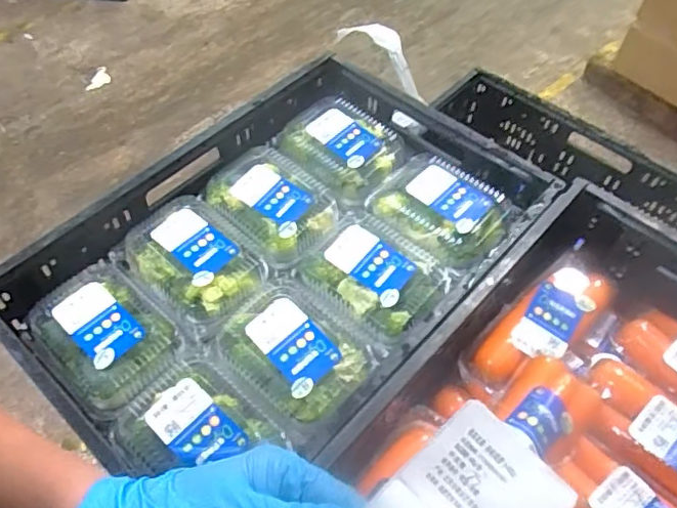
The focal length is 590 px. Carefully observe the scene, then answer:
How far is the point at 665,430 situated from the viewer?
2.136 ft

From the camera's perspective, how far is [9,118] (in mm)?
1953

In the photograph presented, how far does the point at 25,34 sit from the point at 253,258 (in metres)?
2.099

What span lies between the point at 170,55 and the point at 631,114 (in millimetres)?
1654

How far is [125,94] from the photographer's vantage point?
2.055 m

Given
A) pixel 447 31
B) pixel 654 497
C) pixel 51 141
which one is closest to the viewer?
pixel 654 497

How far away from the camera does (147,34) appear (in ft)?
7.534

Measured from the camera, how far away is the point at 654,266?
74.5cm

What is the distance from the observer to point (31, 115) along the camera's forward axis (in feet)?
6.630

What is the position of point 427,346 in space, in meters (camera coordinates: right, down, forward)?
(0.091, 0.095, 0.613)

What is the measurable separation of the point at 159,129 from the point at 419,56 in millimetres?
985

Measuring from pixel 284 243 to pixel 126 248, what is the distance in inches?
7.85

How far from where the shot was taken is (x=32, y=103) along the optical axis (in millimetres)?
2062

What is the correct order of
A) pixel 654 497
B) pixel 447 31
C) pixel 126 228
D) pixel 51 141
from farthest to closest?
pixel 447 31 > pixel 51 141 > pixel 126 228 > pixel 654 497

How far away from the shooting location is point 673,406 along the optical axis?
668 mm

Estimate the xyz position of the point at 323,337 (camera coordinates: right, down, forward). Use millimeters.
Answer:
(-17, 90, 636)

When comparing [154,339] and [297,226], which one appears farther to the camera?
[297,226]

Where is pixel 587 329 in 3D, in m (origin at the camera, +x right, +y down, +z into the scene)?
(0.302, 0.092, 0.740)

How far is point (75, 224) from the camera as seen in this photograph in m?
0.685

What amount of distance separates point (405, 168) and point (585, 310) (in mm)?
291

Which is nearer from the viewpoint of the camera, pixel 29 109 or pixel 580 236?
pixel 580 236

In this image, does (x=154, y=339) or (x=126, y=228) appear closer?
(x=154, y=339)

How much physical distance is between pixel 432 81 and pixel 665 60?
2.413ft
